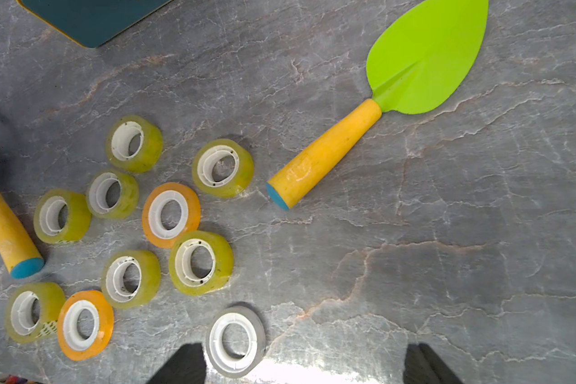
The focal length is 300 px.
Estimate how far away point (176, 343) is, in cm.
25.0
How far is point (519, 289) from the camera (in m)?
0.202
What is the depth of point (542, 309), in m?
0.197
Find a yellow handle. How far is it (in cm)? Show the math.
Position in the image: (291, 183)
Opposite edges: (273, 200), (376, 103)
Span in the image = sqrt((376 - 273)**2 + (200 - 103)**2) = 141 px
Actual span ~ 10.4 cm
Depth = focal length * actual span / span in the image = 300 * 10.4 / 141 = 22.1 cm
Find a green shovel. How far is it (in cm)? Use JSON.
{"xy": [424, 51], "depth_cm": 23.6}
